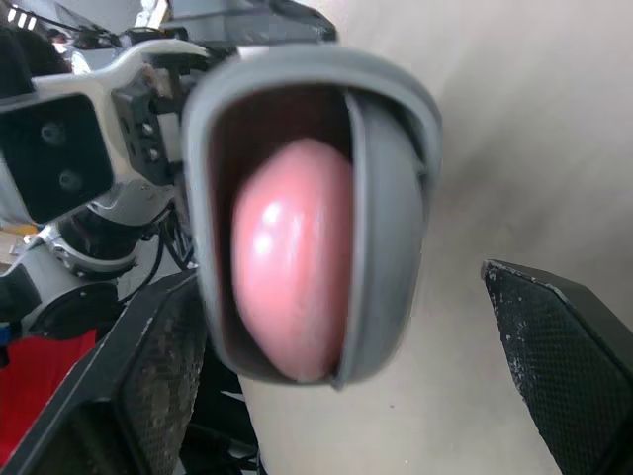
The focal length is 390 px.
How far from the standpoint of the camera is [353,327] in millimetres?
61

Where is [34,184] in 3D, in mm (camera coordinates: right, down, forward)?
(-97, -18, 132)

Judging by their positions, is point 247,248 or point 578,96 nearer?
point 247,248

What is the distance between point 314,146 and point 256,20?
83mm

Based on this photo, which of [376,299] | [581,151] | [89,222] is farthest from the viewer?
[89,222]

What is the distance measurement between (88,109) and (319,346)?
0.127 meters

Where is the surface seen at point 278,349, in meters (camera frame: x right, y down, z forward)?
(-0.006, 0.019, 0.065)

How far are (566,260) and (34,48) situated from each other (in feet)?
0.649

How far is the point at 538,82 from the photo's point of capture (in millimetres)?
144

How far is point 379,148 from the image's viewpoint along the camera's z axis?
0.195 ft

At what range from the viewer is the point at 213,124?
6.1 centimetres

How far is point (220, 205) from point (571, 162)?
118 mm

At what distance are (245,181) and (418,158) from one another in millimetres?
32

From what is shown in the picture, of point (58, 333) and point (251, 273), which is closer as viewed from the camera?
point (251, 273)

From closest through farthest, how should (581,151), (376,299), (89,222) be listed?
(376,299), (581,151), (89,222)

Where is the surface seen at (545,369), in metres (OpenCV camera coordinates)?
(0.044, 0.025, 0.073)

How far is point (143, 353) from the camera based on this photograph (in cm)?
6.1

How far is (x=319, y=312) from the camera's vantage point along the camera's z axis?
6.1 centimetres

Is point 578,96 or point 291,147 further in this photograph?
point 578,96

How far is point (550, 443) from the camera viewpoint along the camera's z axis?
0.235 ft

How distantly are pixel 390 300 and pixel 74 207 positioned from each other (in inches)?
5.23

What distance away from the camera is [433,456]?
13.2cm

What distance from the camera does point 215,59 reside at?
0.154 m
